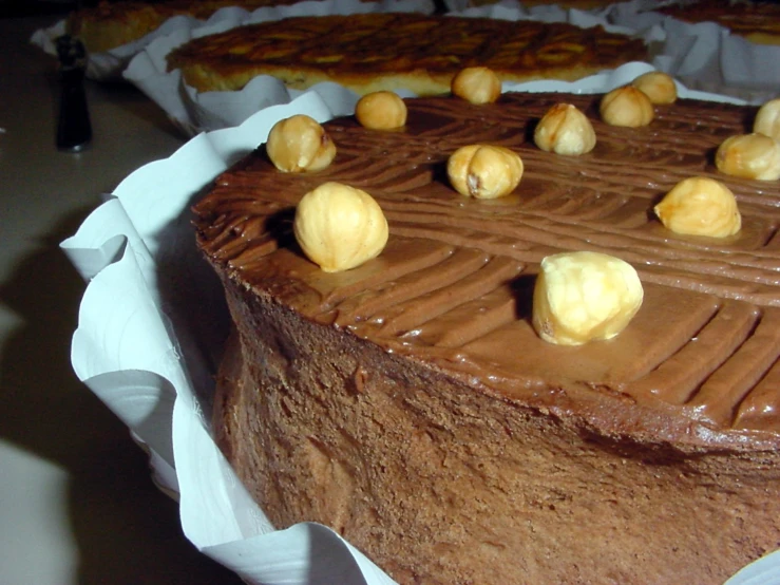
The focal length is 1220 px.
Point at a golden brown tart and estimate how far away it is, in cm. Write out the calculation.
Position in the image: (396, 52)
Edge pixels: (168, 60), (645, 48)
Apparent size = sqrt((645 - 168)^2 + (60 - 48)^2) = 477 px
True size ≈ 23.5 cm
Distance from the camera = focal length * true size / apparent size = 1220 * 23.5 / 477 = 60.1 cm
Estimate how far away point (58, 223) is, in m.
0.537
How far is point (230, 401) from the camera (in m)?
0.394
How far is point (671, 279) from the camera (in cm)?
35.9
